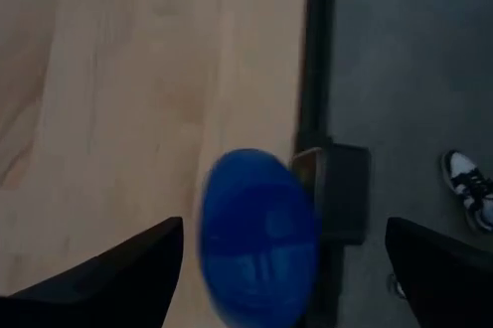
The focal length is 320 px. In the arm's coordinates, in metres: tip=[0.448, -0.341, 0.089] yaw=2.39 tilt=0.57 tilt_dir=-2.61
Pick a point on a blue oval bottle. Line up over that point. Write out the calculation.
Blue oval bottle: pixel (259, 240)
Spot straight below the gripper: (289, 233)
Offset right in the image ≈ -0.011 m
Offset up in the image ≈ -0.002 m
Image right, in the arm's axes = (cos(yaw), sin(yaw)) = (cos(2.39), sin(2.39)) = (-0.731, 0.683)
Image up, in the arm's axes = (-sin(yaw), cos(yaw)) = (-0.683, -0.731)
Move = offset right * image right + offset up * image up = -0.011 * (-0.731, 0.683) + (-0.002) * (-0.683, -0.731) = (0.009, -0.006) m
Goal = tip + move = (0.448, -0.341) + (0.009, -0.006) = (0.457, -0.347) m
Distance to move = sqrt(0.009^2 + (-0.006)^2) = 0.011 m
Lined up before the move (within 0.02 m)? 0.011 < 0.02, so yes
